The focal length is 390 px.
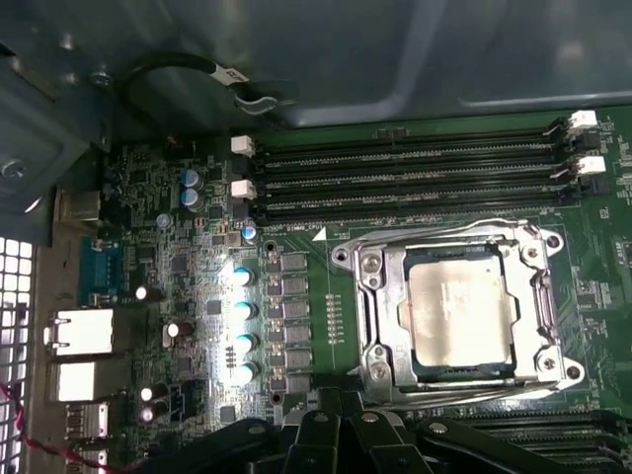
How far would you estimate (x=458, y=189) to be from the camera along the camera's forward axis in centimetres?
18.0

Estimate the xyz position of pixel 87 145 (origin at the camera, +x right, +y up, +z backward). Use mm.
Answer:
(-84, 35, -142)

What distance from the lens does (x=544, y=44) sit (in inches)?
5.57

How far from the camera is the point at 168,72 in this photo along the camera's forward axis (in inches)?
5.58

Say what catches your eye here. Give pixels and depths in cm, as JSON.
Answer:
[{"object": "cpu", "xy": [461, 309], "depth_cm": 16.5}, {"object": "socket", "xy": [380, 316], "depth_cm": 16.8}]

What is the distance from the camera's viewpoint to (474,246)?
0.172 meters

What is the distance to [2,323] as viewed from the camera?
13.2 cm

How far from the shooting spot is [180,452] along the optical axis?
3.71 inches

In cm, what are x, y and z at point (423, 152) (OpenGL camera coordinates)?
(5.1, 4.2, -18.4)

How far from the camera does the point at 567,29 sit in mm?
134

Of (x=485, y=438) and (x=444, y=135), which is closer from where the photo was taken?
(x=485, y=438)

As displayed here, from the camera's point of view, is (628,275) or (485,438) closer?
(485,438)

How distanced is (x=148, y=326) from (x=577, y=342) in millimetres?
190

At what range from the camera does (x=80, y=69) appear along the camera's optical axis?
0.438 ft

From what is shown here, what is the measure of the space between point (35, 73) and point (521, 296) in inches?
7.60

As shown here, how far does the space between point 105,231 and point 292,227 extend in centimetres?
8.8

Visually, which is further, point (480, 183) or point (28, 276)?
point (480, 183)

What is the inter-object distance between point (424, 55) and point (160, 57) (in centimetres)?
9.5
